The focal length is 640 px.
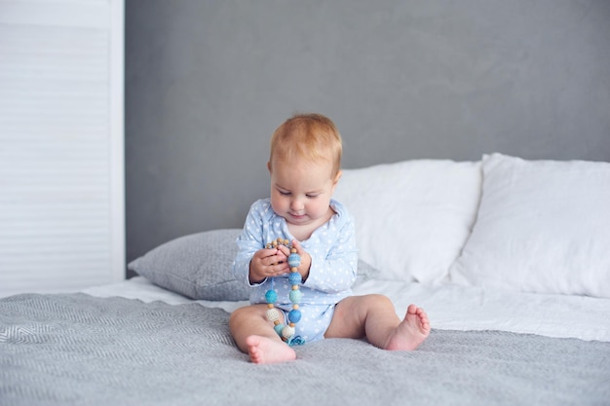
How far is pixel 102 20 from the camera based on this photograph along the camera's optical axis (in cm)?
277

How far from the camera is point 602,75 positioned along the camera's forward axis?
2.45 m

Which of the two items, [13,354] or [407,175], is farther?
[407,175]

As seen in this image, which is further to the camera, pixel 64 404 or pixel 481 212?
pixel 481 212

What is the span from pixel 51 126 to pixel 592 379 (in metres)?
2.37

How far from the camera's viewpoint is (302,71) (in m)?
2.92

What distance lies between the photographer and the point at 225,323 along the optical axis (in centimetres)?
153

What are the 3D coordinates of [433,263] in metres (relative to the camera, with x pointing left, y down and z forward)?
(-0.42, 0.20, 2.09)

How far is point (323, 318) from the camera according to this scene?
4.79 ft

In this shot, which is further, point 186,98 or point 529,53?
point 186,98

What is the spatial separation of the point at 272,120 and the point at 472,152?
91 centimetres

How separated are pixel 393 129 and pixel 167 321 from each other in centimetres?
159

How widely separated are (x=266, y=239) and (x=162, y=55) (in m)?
1.85

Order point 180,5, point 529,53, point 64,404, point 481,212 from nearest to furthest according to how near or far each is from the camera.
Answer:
1. point 64,404
2. point 481,212
3. point 529,53
4. point 180,5

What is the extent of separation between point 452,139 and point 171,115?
4.32 ft

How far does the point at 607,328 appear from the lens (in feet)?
4.84

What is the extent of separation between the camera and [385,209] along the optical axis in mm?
2234

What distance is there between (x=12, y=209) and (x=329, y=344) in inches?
74.9

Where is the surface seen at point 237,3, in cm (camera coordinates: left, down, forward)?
(31, -92, 297)

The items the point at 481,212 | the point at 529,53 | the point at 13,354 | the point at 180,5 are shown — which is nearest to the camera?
the point at 13,354

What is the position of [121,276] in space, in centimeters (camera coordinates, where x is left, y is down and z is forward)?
(81, 33, 283)

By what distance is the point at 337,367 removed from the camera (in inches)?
44.4

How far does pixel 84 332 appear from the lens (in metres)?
1.39
